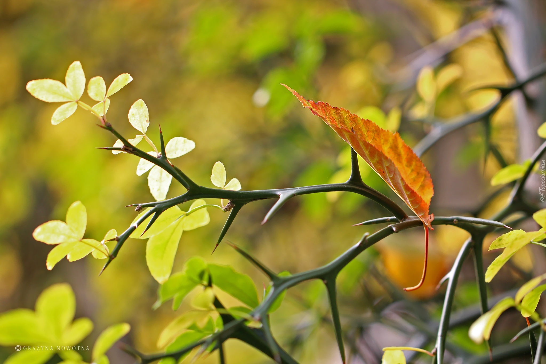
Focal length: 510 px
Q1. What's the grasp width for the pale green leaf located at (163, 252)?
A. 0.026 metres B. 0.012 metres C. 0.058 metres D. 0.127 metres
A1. B. 0.012 metres

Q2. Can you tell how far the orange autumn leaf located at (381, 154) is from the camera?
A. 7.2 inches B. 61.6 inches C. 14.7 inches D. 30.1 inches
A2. A. 7.2 inches

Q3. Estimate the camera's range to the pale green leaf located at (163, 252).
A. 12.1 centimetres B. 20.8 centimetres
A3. B. 20.8 centimetres

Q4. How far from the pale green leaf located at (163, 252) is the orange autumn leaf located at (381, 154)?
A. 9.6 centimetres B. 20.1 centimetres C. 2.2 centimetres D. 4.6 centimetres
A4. A. 9.6 centimetres

